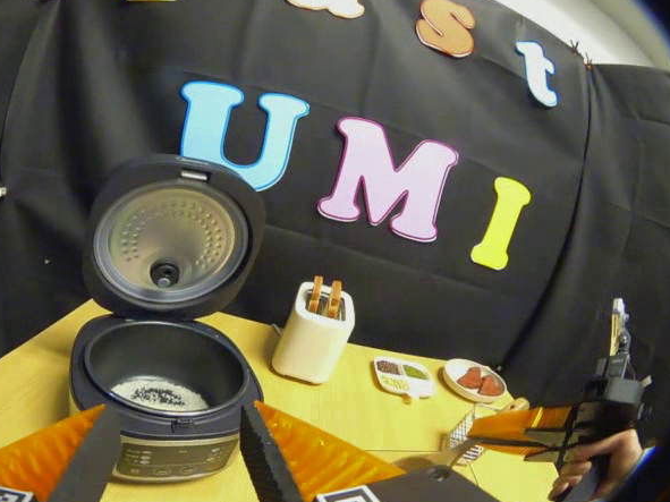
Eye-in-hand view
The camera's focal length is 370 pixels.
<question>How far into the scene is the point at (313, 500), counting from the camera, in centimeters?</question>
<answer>7 centimeters</answer>
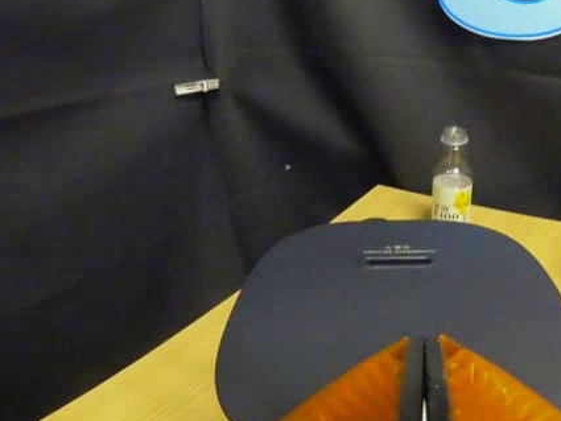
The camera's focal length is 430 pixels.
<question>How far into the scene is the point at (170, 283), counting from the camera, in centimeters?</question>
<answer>97 centimeters</answer>
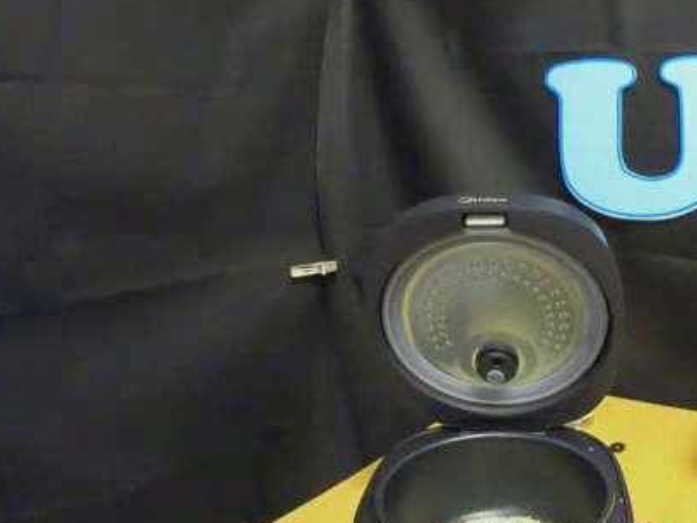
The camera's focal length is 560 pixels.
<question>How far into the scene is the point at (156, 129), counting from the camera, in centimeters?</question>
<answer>93 centimeters</answer>
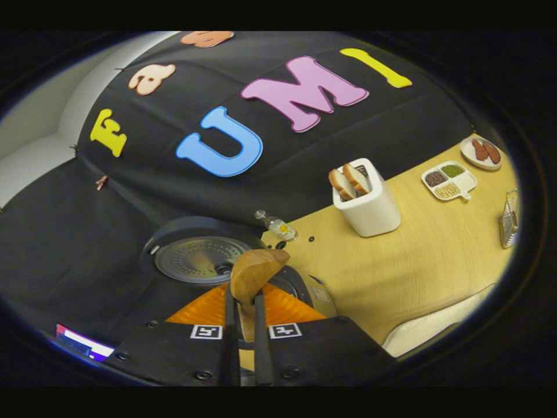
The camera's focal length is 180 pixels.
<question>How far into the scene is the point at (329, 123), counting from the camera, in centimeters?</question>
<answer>51 centimeters</answer>
